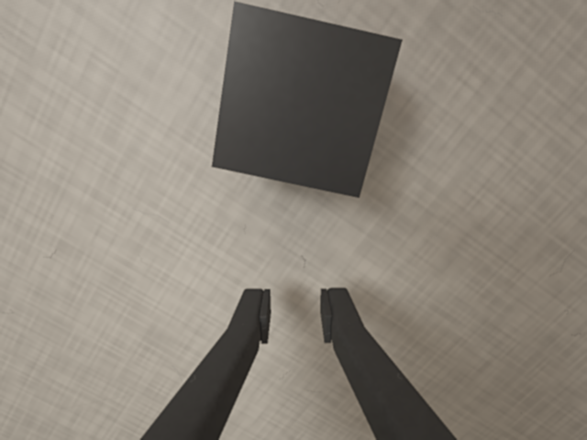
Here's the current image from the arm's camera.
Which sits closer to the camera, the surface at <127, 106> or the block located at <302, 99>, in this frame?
The block located at <302, 99>.

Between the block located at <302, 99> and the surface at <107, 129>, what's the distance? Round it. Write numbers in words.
Nine centimetres.

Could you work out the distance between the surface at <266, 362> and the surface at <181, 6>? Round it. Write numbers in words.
Sixteen centimetres.

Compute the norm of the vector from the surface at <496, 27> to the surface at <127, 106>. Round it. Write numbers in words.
Fourteen centimetres.

